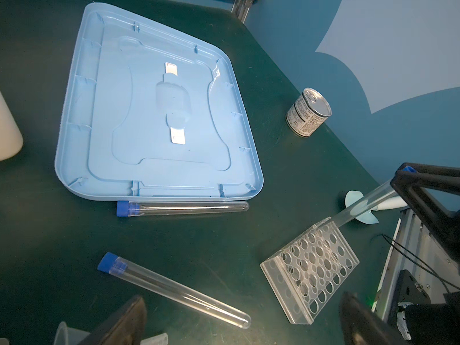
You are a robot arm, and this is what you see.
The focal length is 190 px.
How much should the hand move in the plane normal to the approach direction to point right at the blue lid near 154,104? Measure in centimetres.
left by 12.3 centimetres and up by 6.7 centimetres
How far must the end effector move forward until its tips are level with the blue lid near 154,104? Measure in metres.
0.245 metres
